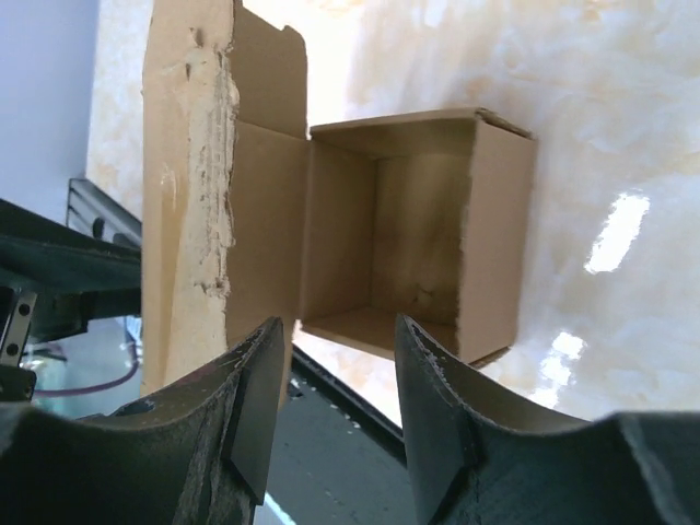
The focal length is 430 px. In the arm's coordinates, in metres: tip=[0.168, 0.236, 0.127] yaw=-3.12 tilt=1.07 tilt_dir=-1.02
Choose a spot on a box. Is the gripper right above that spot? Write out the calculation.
Box: at (373, 219)
Going straight down, the gripper lands at: (483, 301)
Offset right in the image ≈ -0.074 m
Offset up in the image ≈ 0.049 m
Image right, in the arm's axes = (cos(yaw), sin(yaw)) = (cos(-3.12), sin(-3.12)) = (-1.000, -0.022)
Image up, in the arm's axes = (-sin(yaw), cos(yaw)) = (0.022, -1.000)
Move = offset right * image right + offset up * image up = -0.074 * (-1.000, -0.022) + 0.049 * (0.022, -1.000) = (0.075, -0.047) m
Goal = tip + move = (0.168, 0.236) + (0.075, -0.047) = (0.243, 0.189) m
Length of the move = sqrt(0.075^2 + (-0.047)^2) = 0.089 m
Lined up (within 0.02 m)? 0.089 >= 0.02, so no
